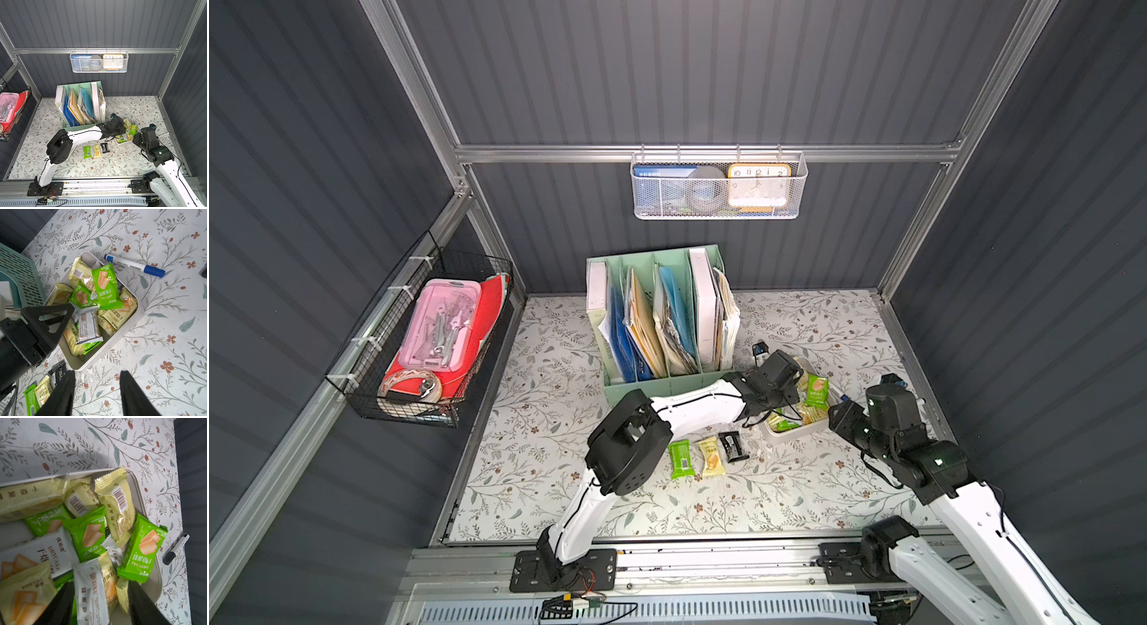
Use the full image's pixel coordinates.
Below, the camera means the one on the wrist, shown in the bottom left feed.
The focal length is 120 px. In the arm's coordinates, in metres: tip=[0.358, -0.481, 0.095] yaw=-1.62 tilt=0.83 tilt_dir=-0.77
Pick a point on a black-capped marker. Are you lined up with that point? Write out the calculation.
Black-capped marker: at (175, 548)
Going straight down, the gripper lands at: (80, 575)
Error right in the image ≈ 0.291 m
Error up in the image ≈ 0.006 m
Image right, in the arm's axes = (cos(yaw), sin(yaw)) = (cos(-1.62), sin(-1.62)) = (-0.049, -0.999)
Image up, in the arm's axes = (-sin(yaw), cos(yaw)) = (0.999, -0.049)
Move = error right × image right + error up × image up = 0.291 × (-0.049, -0.999) + 0.006 × (0.999, -0.049) = (-0.008, -0.291) m
Goal = tip + move = (0.358, -0.481) + (-0.008, -0.291) = (0.350, -0.772) m
Length of the move = √((-0.008)² + (-0.291)²) = 0.291 m
Lined up (within 0.02 m)? 0.291 ≥ 0.02, so no
